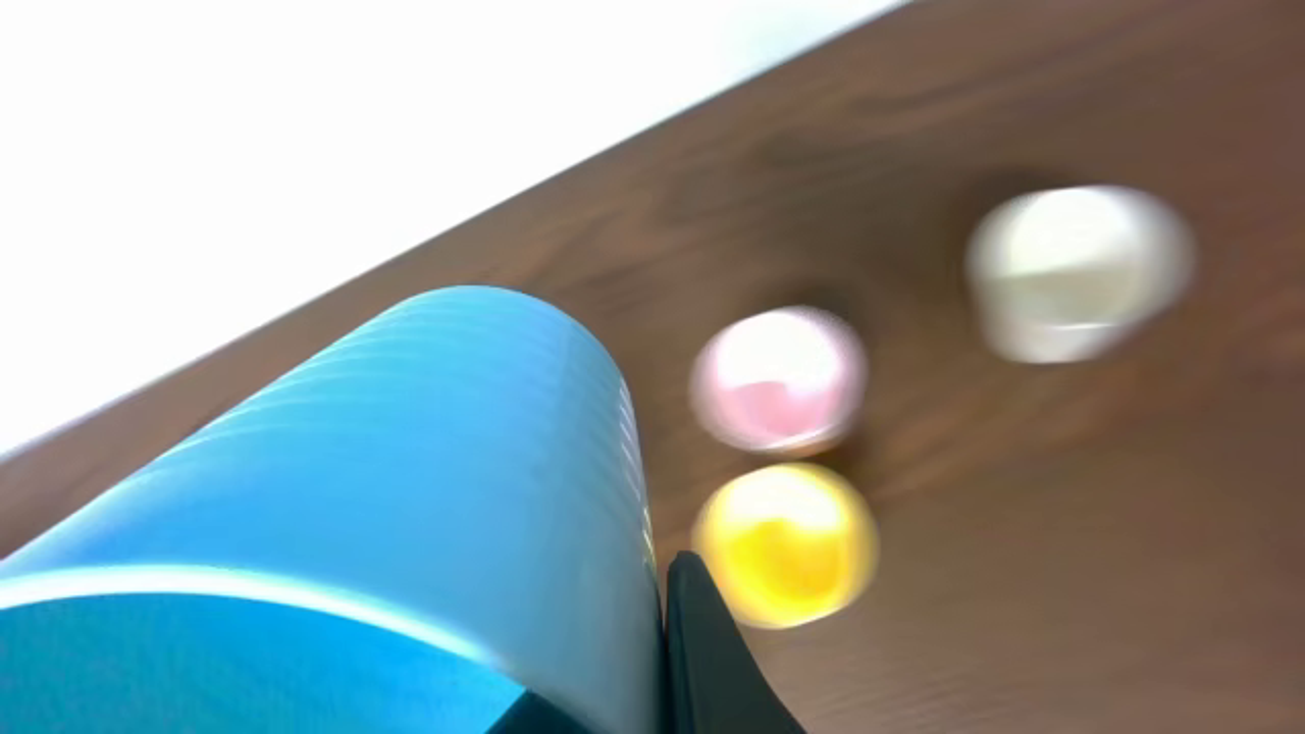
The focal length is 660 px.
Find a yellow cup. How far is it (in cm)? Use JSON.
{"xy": [786, 539], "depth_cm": 35.3}
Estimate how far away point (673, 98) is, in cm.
51.0
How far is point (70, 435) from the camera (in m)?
0.740
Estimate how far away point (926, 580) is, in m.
0.371
